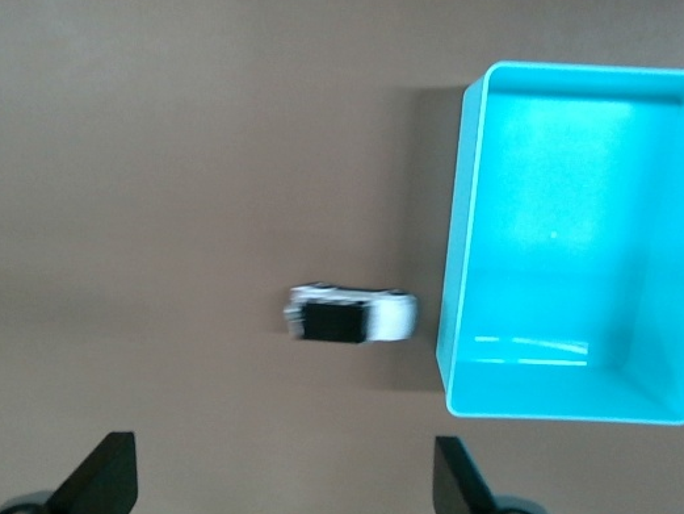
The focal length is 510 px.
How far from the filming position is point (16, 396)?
1.907 ft

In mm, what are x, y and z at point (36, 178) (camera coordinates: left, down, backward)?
(323, -83, -523)

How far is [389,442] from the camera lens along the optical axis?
0.61 metres

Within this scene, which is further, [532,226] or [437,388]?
[437,388]

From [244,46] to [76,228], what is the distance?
0.26 metres

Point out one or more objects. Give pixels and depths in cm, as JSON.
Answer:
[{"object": "toy", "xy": [351, 316], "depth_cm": 51.3}, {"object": "bin", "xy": [462, 246], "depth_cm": 46.0}]

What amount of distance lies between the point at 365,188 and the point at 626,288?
308 mm

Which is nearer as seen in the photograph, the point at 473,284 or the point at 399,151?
the point at 399,151

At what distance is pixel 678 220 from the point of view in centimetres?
51.5

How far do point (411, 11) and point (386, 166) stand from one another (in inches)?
5.92

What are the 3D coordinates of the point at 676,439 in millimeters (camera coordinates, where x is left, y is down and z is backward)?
(-400, 218, -614)

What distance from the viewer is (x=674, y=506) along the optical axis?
636 mm

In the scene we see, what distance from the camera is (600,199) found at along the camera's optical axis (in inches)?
21.31

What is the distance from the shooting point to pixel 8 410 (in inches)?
23.06

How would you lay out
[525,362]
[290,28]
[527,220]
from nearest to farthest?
[290,28] → [527,220] → [525,362]

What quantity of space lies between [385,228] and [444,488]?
421mm

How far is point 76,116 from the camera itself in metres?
0.51

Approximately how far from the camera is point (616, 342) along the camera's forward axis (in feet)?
1.90
